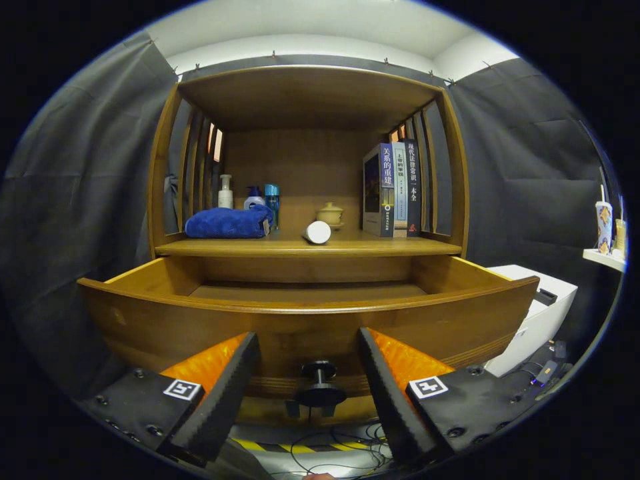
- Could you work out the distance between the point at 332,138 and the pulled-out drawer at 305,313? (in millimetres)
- 684 mm
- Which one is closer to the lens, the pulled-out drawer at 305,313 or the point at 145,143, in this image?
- the pulled-out drawer at 305,313
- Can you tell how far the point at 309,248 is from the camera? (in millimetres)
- 332 mm
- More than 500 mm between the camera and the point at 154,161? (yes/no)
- no
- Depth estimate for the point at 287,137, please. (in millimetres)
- 642 mm
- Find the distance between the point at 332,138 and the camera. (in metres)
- 0.66 m
